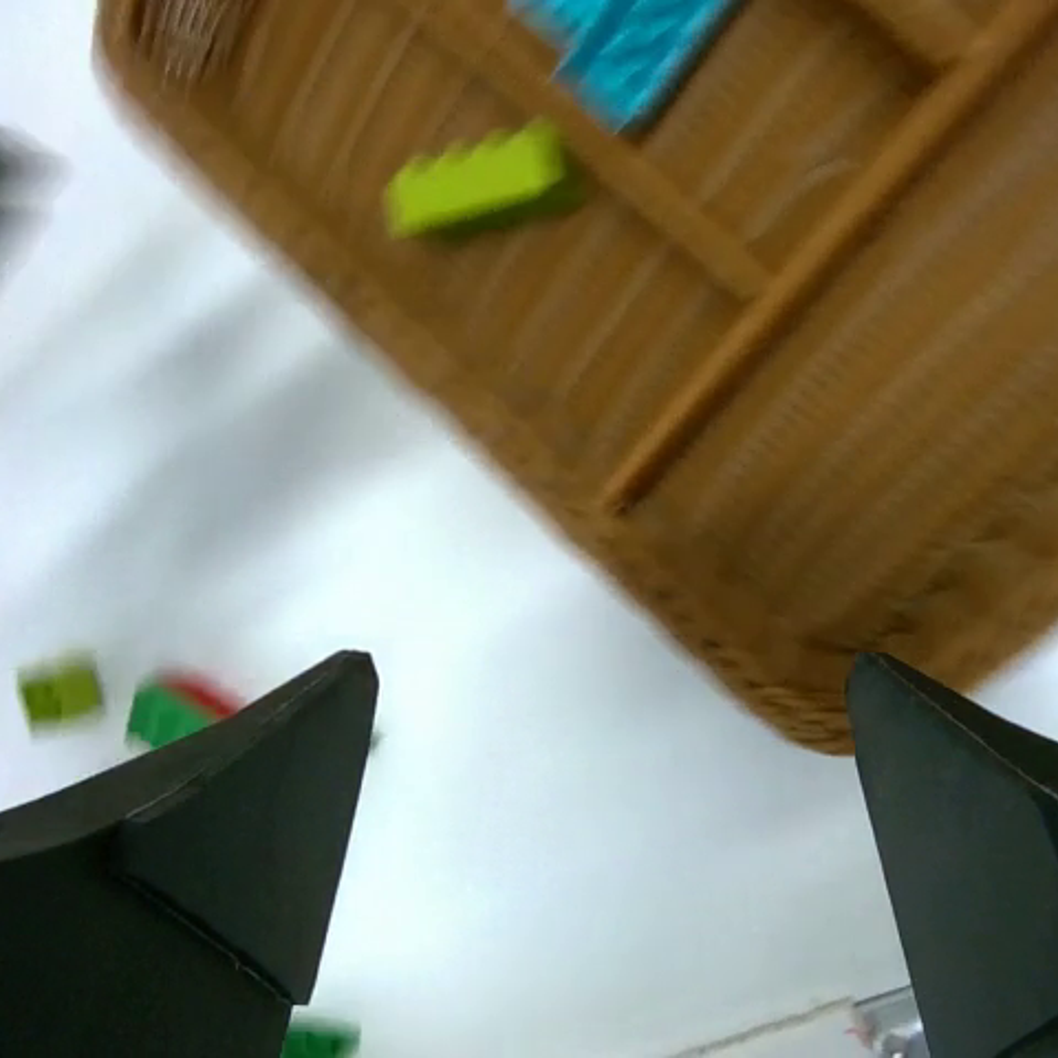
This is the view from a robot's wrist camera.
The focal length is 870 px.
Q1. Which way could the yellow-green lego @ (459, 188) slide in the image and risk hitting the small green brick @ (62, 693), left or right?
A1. left

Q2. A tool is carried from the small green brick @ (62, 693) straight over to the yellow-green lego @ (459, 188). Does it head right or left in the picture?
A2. right

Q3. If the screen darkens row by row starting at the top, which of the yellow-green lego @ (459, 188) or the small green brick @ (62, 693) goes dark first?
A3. the yellow-green lego

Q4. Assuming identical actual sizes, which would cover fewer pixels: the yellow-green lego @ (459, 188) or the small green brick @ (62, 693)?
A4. the small green brick

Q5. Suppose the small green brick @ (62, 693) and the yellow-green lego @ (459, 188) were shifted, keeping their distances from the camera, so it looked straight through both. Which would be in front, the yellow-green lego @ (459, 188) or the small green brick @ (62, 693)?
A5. the yellow-green lego

